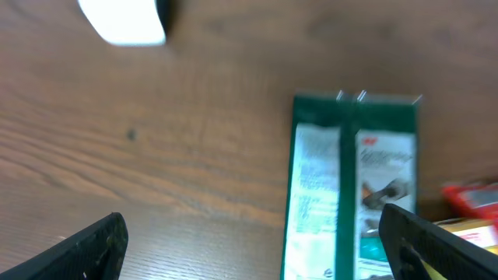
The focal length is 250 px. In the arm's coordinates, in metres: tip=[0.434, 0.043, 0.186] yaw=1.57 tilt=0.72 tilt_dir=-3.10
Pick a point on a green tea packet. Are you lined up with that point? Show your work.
Green tea packet: at (353, 160)
Spot straight below the gripper: (253, 220)
Error right in the picture ≈ 0.110 m
Error up in the picture ≈ 0.064 m
Picture right, in the arm's axes = (cos(yaw), sin(yaw)) = (cos(1.57), sin(1.57)) = (0.001, 1.000)
Picture up, in the arm's axes = (-sin(yaw), cos(yaw)) = (-1.000, 0.001)
Move = error right * picture right + error up * picture up = 0.110 * (0.001, 1.000) + 0.064 * (-1.000, 0.001) = (-0.064, 0.110) m
Goal = tip + move = (0.434, 0.043) + (-0.064, 0.110) = (0.370, 0.153) m
Distance to move = sqrt((-0.064)^2 + 0.110^2) = 0.127 m
Lined up (within 0.02 m)? 0.127 >= 0.02, so no
